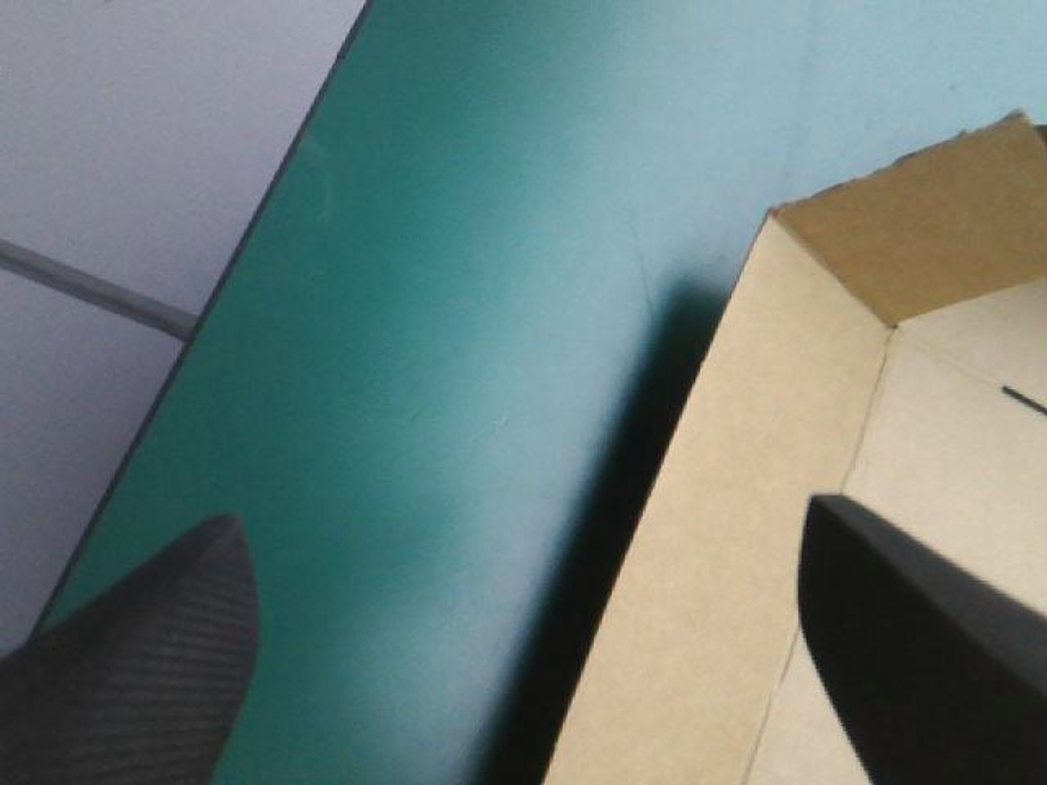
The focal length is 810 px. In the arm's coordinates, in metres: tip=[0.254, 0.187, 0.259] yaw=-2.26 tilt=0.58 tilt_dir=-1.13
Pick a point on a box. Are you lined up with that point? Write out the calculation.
Box: pixel (885, 314)
Going straight down, the gripper lands at: (385, 514)
Offset right in the image: about 0.230 m
Offset up in the image: about 0.082 m
Image right, in the arm's axes = (cos(yaw), sin(yaw)) = (cos(-2.26), sin(-2.26)) = (-0.636, -0.772)
Image up, in the arm's axes = (-sin(yaw), cos(yaw)) = (0.772, -0.636)
Move = offset right * image right + offset up * image up = 0.230 * (-0.636, -0.772) + 0.082 * (0.772, -0.636) = (-0.083, -0.230) m
Target = tip + move = (0.254, 0.187) + (-0.083, -0.230) = (0.171, -0.043) m
Length of the move = sqrt((-0.083)^2 + (-0.230)^2) = 0.245 m
Lined up (within 0.02 m)? 0.245 >= 0.02, so no
